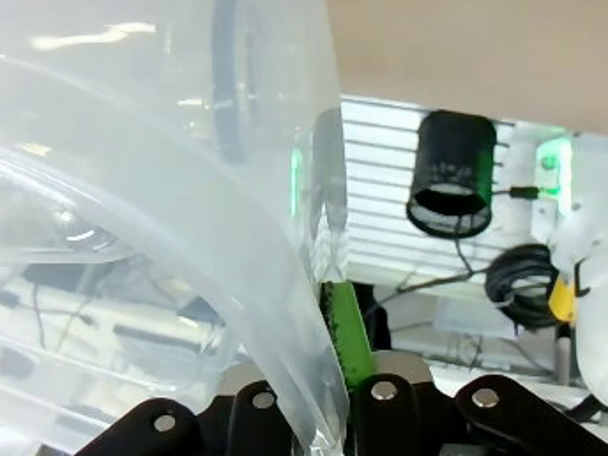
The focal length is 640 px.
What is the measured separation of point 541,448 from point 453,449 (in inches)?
0.69

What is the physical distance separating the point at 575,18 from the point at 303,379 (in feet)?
0.990

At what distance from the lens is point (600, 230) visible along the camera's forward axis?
1.626 feet

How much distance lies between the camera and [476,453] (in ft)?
0.344

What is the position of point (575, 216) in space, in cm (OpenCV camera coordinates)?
(23.6, -0.7, 52.7)

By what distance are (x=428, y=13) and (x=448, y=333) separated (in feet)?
2.175

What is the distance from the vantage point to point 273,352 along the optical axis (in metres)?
0.112

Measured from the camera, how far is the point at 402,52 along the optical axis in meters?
0.382

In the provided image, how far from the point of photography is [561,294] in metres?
0.702

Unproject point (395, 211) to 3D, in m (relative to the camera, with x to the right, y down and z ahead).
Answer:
(0.108, -0.019, 0.758)

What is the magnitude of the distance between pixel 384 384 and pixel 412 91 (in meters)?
0.321

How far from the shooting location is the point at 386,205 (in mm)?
754

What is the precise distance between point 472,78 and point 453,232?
0.236 metres

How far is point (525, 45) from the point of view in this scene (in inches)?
13.91

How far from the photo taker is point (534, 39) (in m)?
0.349

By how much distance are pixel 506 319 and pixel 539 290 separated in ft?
0.413

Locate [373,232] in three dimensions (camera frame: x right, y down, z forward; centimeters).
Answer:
(8.8, 0.6, 80.4)

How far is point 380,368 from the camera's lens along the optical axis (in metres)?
0.121
